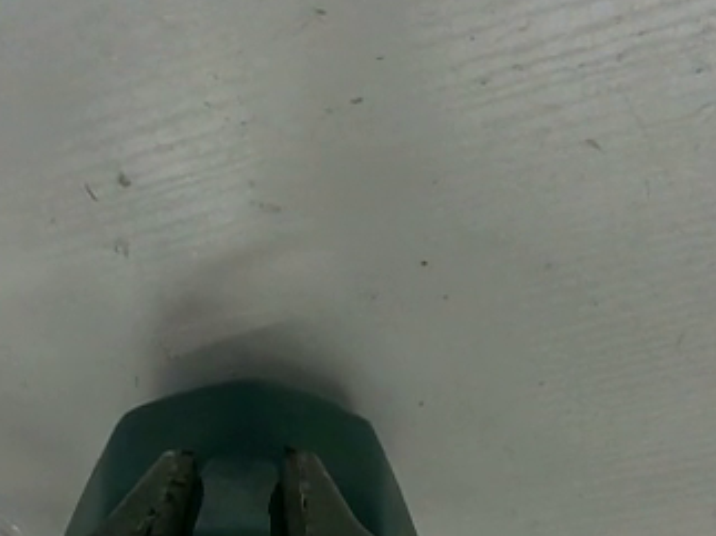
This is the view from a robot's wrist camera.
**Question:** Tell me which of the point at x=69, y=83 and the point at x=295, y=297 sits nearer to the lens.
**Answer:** The point at x=69, y=83

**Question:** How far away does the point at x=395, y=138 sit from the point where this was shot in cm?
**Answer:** 17.1 centimetres

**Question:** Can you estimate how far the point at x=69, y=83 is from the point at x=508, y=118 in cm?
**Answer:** 8.4 centimetres

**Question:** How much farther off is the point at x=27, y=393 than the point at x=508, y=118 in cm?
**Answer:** 4.3 centimetres

